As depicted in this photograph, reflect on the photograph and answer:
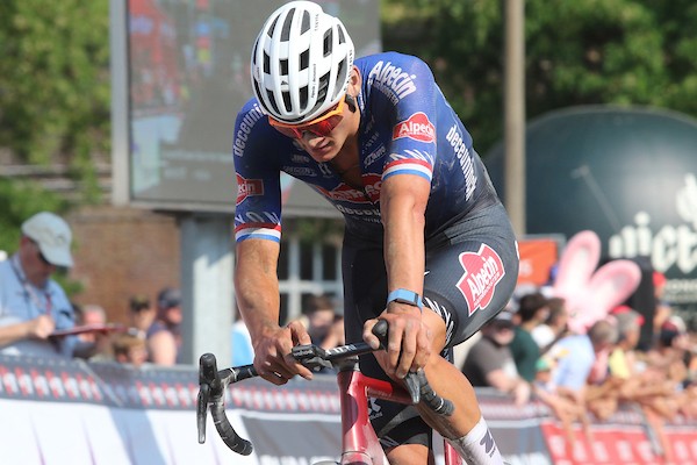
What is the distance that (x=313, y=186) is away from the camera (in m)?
9.96

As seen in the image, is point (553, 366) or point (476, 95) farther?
point (476, 95)

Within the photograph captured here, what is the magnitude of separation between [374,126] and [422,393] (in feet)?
5.49

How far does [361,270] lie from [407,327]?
9.23 feet

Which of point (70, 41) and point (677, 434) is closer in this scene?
point (677, 434)

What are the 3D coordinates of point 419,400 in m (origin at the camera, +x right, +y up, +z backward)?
(0.21, -0.50, -7.78)

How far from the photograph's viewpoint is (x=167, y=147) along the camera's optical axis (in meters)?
15.7

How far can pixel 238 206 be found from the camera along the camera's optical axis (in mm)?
9501

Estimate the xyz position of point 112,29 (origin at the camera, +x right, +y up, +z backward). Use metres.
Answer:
(-1.38, 1.18, -15.21)

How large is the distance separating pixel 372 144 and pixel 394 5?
39043 mm

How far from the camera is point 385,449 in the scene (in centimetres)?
996

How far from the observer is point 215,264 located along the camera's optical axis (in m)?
16.6

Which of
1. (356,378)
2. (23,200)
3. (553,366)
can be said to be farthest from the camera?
(23,200)

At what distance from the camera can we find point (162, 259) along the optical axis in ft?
196

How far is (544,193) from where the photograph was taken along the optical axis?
1404 inches

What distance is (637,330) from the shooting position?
2391 centimetres

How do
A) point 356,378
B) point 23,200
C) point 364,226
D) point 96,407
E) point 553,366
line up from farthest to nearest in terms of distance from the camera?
point 23,200 > point 553,366 > point 96,407 > point 364,226 > point 356,378

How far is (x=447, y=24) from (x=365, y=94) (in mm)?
37136

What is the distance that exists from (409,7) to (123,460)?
114ft

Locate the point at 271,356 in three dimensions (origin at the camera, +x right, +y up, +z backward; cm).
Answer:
(-24, -38, -798)

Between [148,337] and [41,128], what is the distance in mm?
25343

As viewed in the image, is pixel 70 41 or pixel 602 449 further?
pixel 70 41

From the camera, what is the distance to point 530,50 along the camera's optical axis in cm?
4565
